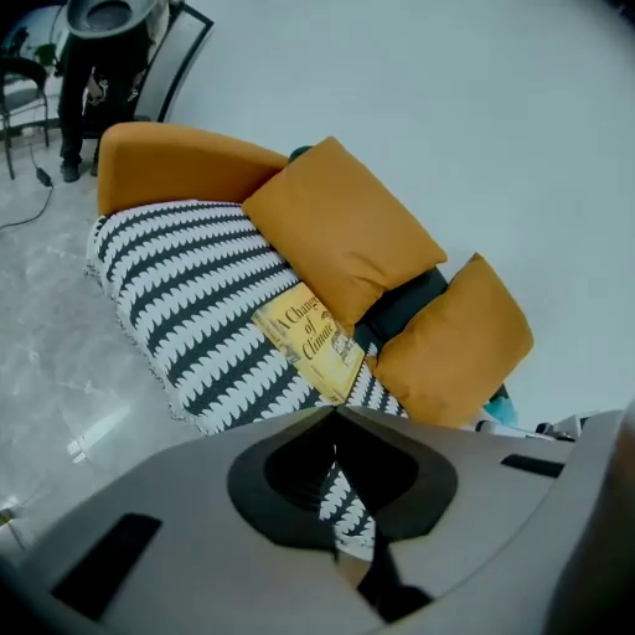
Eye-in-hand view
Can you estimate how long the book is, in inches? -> roughly 9.3 inches
